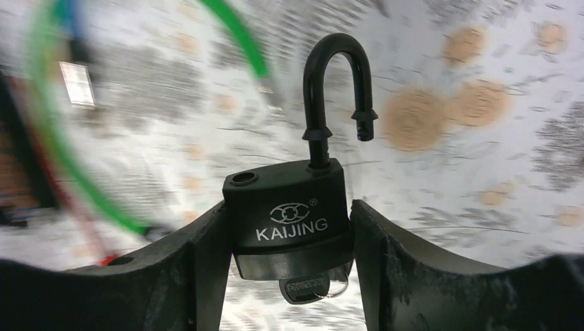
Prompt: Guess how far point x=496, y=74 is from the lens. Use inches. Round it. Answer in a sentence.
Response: It's roughly 7 inches from the lens.

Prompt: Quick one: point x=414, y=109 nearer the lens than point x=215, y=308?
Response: no

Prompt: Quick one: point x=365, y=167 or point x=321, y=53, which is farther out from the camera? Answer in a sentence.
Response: Point x=365, y=167 is deeper.

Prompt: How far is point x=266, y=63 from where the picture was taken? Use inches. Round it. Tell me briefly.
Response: Roughly 9 inches from the viewpoint.

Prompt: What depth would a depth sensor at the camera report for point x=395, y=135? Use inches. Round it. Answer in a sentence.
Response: It's 9 inches away.

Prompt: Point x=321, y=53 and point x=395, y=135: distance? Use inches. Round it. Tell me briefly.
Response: Best guess: 5 inches.

